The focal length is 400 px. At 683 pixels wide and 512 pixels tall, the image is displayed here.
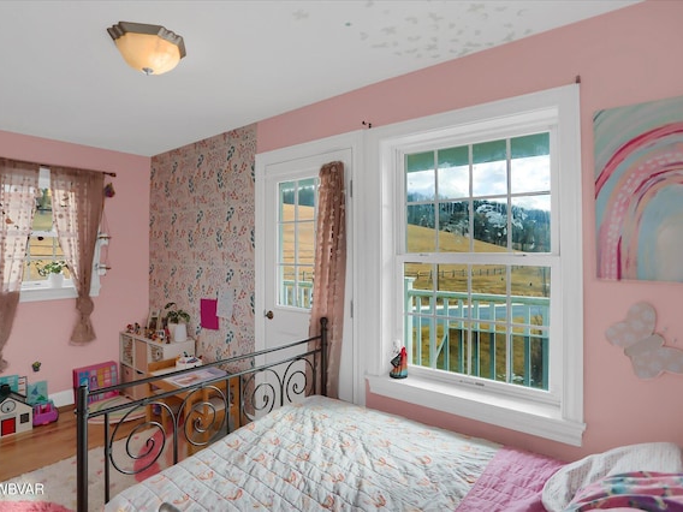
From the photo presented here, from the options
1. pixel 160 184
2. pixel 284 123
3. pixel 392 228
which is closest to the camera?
pixel 392 228

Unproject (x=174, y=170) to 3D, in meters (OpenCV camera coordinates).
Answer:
(-1.68, -0.87, 3.97)

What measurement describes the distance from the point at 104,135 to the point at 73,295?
1568 millimetres

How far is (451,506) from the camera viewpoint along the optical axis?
4.66 feet

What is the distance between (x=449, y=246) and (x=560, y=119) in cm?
83

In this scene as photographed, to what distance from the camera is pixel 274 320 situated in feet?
9.95

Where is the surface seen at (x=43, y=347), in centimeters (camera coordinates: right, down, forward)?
(-276, 85, 361)

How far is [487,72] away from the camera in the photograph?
2.05 metres

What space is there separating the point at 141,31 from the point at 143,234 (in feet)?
9.56

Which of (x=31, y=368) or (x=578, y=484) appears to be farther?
(x=31, y=368)

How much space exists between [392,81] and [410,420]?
6.34ft

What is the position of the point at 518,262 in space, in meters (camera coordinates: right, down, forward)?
(0.91, 0.03, 2.07)

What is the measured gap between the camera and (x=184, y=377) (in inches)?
123

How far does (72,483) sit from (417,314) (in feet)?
8.00

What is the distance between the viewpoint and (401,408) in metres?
2.32

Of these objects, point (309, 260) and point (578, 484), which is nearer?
point (578, 484)

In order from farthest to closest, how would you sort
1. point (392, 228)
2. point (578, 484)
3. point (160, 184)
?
point (160, 184) → point (392, 228) → point (578, 484)

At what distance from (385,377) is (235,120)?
222cm

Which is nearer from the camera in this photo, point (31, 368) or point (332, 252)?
point (332, 252)

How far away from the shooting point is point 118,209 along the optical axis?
4073mm

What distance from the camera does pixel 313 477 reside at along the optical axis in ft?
5.21

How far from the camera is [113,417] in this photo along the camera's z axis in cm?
345

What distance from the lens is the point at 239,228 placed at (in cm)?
329
